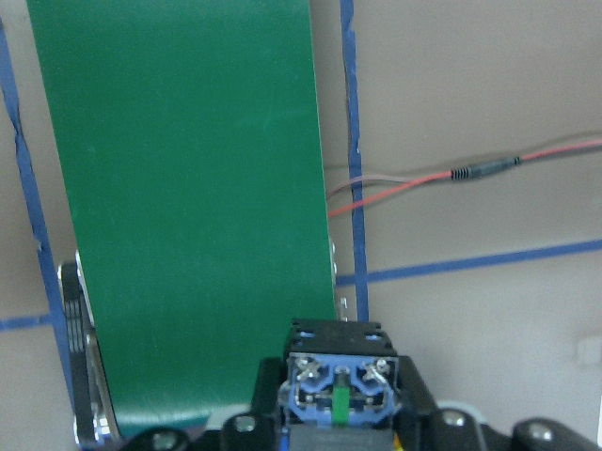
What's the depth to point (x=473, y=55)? 33.6 cm
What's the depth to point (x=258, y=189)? 26.6 cm
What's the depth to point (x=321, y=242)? 27.9 cm
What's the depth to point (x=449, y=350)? 39.0 cm
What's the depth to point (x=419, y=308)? 37.6 cm
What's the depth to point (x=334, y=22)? 31.6 cm
